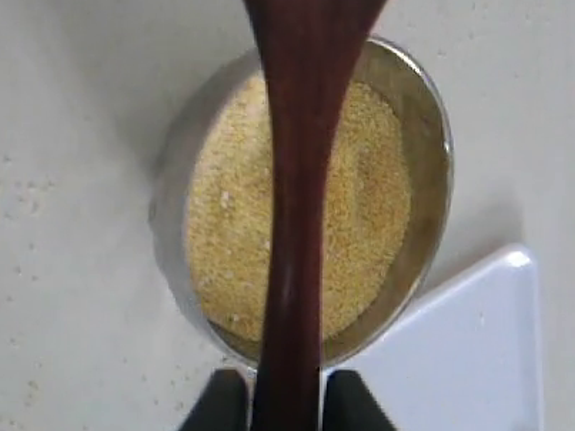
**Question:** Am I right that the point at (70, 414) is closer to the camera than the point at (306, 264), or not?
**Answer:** No.

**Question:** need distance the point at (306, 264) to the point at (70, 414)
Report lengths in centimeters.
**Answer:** Around 22.3 cm.

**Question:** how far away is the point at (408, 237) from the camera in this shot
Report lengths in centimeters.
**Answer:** 32.2 cm from the camera.

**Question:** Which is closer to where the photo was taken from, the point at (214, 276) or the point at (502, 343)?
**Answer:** The point at (214, 276) is closest.

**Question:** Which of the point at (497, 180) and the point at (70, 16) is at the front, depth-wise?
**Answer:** The point at (70, 16) is in front.

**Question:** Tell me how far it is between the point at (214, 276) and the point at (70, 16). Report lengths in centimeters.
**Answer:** Just about 10.8 cm.

